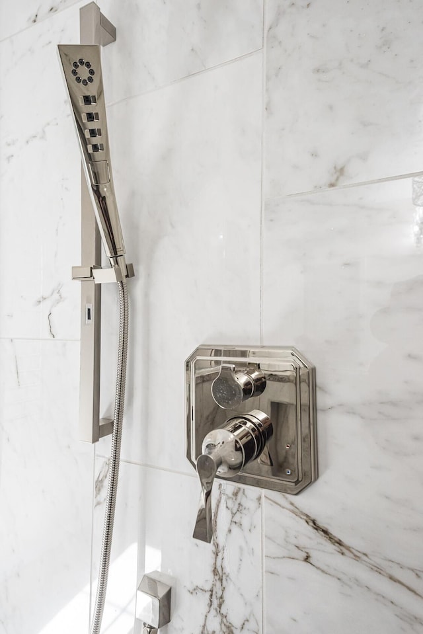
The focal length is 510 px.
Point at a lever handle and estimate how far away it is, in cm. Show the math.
Pixel: (228, 459)
Endpoints: (192, 536), (256, 409)
Apparent size = √((256 - 192)² + (536 - 409)²) = 142 px
Physical size ≈ 13.0 cm
Depth = focal length × physical size / apparent size = 510 × 13.0 / 142 = 46.7 cm
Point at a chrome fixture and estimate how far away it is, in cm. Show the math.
Pixel: (248, 428)
Endpoints: (209, 541), (256, 348)
Apparent size = √((256 - 209)² + (541 - 348)²) = 199 px
Physical size ≈ 20.1 cm
Depth = focal length × physical size / apparent size = 510 × 20.1 / 199 = 51.5 cm
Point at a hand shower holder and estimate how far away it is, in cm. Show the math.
Pixel: (101, 274)
Endpoints: (72, 274), (134, 273)
Apparent size = √((134 - 72)² + (274 - 273)²) = 62 px
Physical size ≈ 7.5 cm
Depth = focal length × physical size / apparent size = 510 × 7.5 / 62 = 61.7 cm
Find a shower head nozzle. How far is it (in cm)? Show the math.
Pixel: (94, 137)
Endpoints: (76, 44), (115, 262)
Apparent size = √((115 - 76)² + (262 - 44)²) = 221 px
Physical size ≈ 23.6 cm
Depth = focal length × physical size / apparent size = 510 × 23.6 / 221 = 54.5 cm
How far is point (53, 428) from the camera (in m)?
0.72
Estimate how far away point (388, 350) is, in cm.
48.6
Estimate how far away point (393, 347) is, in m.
0.48
